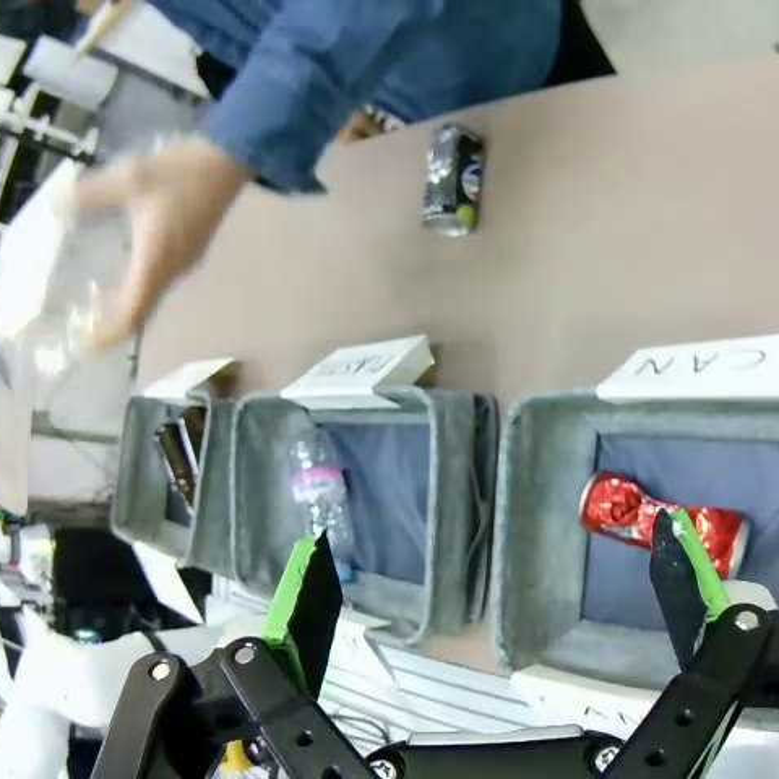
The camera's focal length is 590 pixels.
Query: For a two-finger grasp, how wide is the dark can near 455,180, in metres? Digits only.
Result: 0.060
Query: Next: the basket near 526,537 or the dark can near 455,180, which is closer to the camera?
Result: basket
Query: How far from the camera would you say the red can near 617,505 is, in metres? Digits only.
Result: 0.428
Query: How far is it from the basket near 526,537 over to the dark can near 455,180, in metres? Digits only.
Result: 0.359
